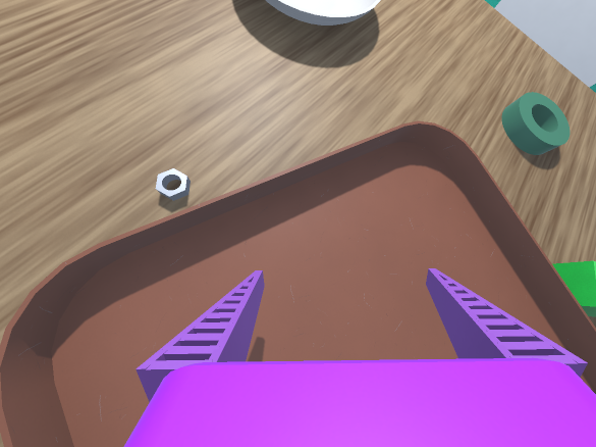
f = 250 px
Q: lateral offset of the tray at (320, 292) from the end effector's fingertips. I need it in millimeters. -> 13 mm to the left
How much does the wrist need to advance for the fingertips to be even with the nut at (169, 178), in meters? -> 0.051 m
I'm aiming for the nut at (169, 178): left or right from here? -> left
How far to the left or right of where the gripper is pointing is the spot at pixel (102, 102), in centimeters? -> 15.6 cm to the left
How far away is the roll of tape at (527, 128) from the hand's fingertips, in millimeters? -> 237 mm
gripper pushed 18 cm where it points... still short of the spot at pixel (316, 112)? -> no
